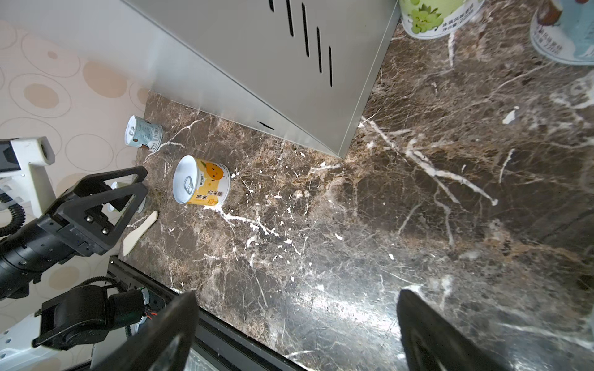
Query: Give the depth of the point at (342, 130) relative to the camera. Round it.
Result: 23 centimeters.
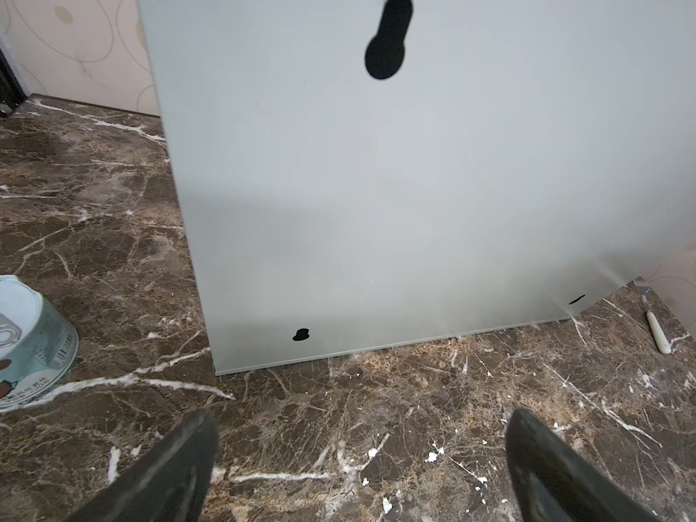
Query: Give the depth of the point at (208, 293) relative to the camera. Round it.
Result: 18 centimeters.
